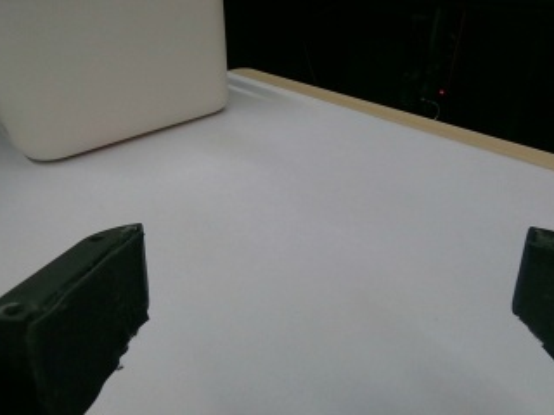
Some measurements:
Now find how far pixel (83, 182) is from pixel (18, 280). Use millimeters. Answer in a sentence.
It's about 127 mm.
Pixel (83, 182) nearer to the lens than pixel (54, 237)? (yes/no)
no
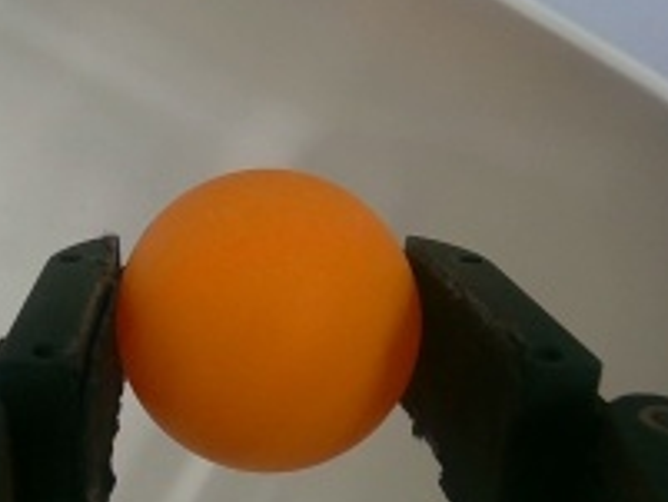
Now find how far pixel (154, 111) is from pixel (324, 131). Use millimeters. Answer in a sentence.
It's about 55 mm.
